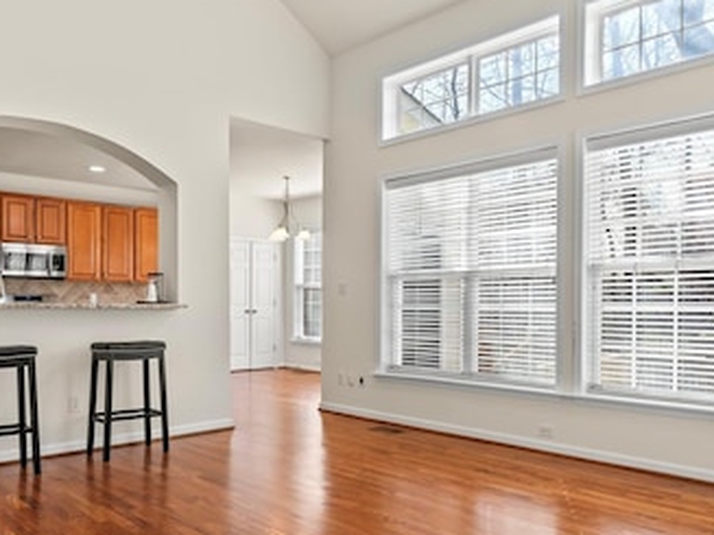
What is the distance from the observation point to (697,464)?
12.5 feet

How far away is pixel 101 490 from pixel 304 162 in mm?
4948

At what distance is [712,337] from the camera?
3827 millimetres

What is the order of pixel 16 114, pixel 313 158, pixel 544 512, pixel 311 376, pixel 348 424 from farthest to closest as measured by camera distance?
pixel 311 376 > pixel 313 158 > pixel 348 424 > pixel 16 114 > pixel 544 512

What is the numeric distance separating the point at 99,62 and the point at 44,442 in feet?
8.85

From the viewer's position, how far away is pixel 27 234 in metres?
7.89

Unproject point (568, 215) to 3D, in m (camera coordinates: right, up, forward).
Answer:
(1.48, 0.36, 4.56)

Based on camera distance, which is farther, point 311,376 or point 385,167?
point 311,376

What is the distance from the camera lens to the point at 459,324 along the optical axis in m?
5.39

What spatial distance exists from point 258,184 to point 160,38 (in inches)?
171

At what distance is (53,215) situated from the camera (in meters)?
8.13

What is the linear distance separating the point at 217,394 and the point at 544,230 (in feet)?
9.52

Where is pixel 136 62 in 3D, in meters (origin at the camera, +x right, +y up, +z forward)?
(-1.62, 1.51, 5.07)

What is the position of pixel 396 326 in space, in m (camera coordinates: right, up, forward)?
(0.36, -0.54, 5.93)

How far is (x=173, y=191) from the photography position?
5256 mm

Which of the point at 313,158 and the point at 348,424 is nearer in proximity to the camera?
the point at 348,424

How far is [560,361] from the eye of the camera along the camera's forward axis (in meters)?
4.57

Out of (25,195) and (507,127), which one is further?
(25,195)

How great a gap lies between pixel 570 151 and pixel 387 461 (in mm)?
2469

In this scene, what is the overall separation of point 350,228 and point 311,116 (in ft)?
3.61

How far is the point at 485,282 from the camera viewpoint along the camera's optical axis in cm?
519

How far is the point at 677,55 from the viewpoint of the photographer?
409 centimetres

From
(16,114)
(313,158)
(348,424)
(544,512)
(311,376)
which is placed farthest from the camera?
(311,376)
